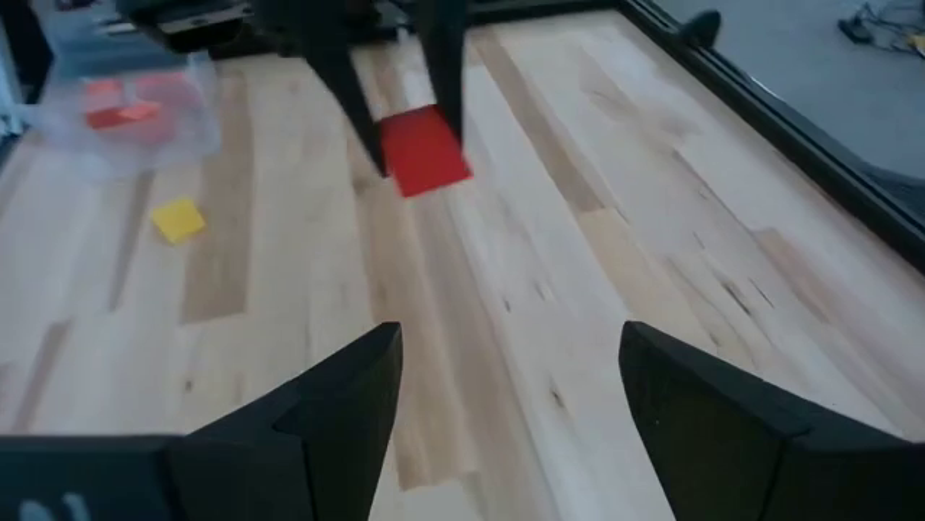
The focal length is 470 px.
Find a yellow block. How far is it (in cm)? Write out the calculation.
Location: (178, 219)
Endpoints: (167, 203), (188, 236)
Size in pixels = √((188 - 167)² + (236 - 203)²) = 39 px
Actual size ≈ 3.2 cm
Distance = focal length × actual size / size in pixels = 470 × 3.2 / 39 = 38.6 cm
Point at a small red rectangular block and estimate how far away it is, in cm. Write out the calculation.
Location: (425, 161)
Endpoints: (386, 161), (454, 139)
Size in pixels = √((454 - 386)² + (161 - 139)²) = 71 px
Actual size ≈ 3.1 cm
Distance = focal length × actual size / size in pixels = 470 × 3.1 / 71 = 20.5 cm
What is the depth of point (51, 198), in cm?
41.5
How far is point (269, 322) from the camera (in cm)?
32.8
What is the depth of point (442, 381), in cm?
29.7
